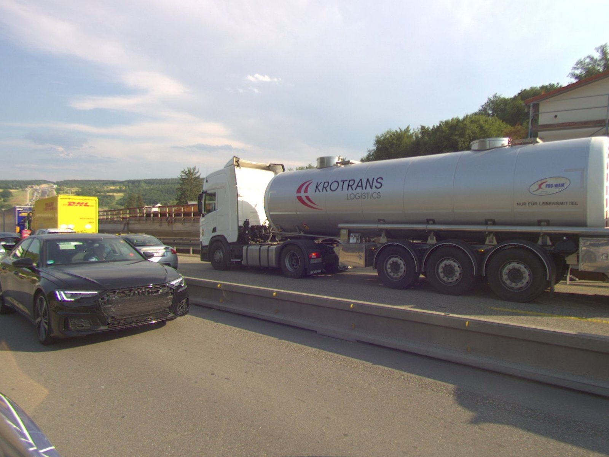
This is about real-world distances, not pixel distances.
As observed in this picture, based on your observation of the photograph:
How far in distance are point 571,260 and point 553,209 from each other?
3.42 ft

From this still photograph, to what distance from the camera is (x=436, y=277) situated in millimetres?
10383

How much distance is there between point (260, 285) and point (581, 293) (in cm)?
718

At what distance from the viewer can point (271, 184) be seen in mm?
14775

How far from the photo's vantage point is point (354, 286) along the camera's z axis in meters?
9.40

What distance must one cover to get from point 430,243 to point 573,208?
12.6 ft

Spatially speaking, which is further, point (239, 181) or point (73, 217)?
point (73, 217)

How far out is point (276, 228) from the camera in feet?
48.7

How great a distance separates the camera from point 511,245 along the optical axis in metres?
8.88

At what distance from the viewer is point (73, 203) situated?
28.2 meters

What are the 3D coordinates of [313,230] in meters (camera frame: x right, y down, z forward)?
(0.26, 0.07, 11.47)

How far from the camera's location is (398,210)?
30.0ft

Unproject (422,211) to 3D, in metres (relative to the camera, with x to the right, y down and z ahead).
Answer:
(2.72, -0.37, 8.68)

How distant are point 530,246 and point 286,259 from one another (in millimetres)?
6449

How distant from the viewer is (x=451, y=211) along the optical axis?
823 centimetres

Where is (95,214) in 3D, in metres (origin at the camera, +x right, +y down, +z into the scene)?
(-15.78, -1.04, 29.19)

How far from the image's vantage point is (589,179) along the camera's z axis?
6.63 meters

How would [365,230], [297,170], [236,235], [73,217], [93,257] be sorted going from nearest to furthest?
1. [93,257]
2. [365,230]
3. [297,170]
4. [236,235]
5. [73,217]

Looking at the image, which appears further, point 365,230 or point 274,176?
point 274,176

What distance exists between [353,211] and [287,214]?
8.08ft

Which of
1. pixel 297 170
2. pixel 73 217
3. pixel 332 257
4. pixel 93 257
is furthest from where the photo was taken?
pixel 73 217

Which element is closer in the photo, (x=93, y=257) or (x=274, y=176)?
(x=93, y=257)

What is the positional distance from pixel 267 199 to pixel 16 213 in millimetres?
40452
